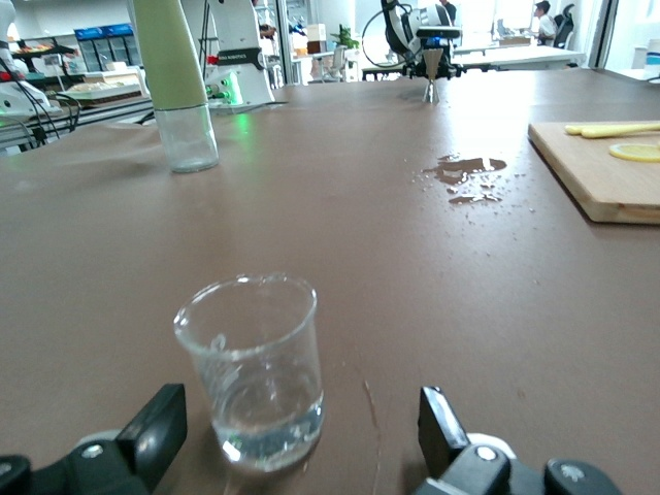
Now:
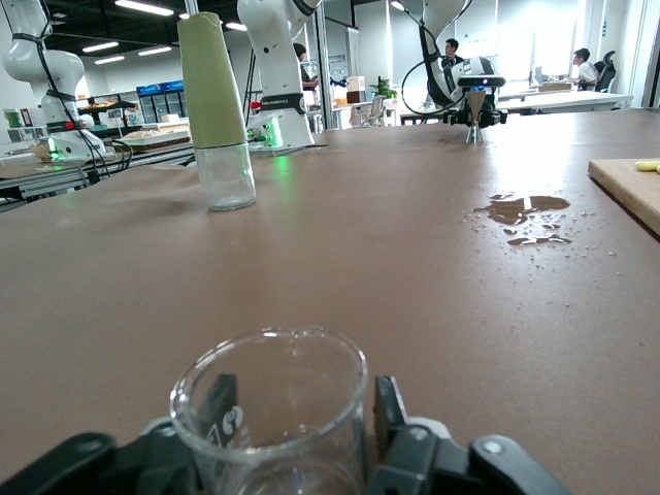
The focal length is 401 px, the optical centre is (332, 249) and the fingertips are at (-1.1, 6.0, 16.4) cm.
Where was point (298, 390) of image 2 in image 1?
[268, 323]
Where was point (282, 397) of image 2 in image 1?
[255, 329]
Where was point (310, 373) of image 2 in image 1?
[277, 310]
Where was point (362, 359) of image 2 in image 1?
[313, 294]
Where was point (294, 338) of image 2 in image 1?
[262, 282]
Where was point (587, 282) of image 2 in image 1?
[507, 234]
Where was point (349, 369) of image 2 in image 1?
[303, 302]
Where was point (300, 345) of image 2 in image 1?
[267, 288]
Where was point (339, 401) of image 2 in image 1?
[296, 324]
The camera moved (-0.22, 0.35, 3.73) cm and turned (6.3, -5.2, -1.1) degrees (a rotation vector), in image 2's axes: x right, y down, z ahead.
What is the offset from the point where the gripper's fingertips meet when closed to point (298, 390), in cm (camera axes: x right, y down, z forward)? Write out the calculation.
In image 1: (268, 323)
Lens distortion: small
Corrected for the turn = (268, 323) rotated by (-6.3, 5.2, 1.1) degrees = (302, 368)
Disparity in y = 368 - 390 = -22 px
Pixels from centre = 368 - 249 = 119 px
Depth = (focal length * move down - pixels from centre * move ahead) / disparity = (401 * 0.35 - 119 * 3.73) / (-22) = (140.35 - 443.87) / (-22) = -303.52 / (-22) = 13.8 cm
Right of the camera = (x - centre x) * depth / focal length = (298 - 332) * 13.8 / 401 = -1.2 cm
Down from the camera = (y - centre y) * depth / focal length = (390 - 249) * 13.8 / 401 = 4.9 cm
From the fingertips = (right, down, depth) - fingertips = (-1.2, 4.9, 13.8) - (-1.1, 6.0, 16.4) = (-0.1, -1.1, -2.6) cm
Between the fingers? maybe
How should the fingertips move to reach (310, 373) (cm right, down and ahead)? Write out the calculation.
In image 1: (277, 310)
Lens distortion: small, but the parallax is too slight for a reliable depth
Estimated depth ~ 14.8 cm
Right of the camera = (x - centre x) * depth / focal length = (310 - 332) * 14.8 / 401 = -0.8 cm
Down from the camera = (y - centre y) * depth / focal length = (373 - 249) * 14.8 / 401 = 4.6 cm
From the fingertips = (right, down, depth) - fingertips = (-0.8, 4.6, 14.8) - (-1.1, 6.0, 16.4) = (0.3, -1.4, -1.6) cm
Between the fingers? maybe
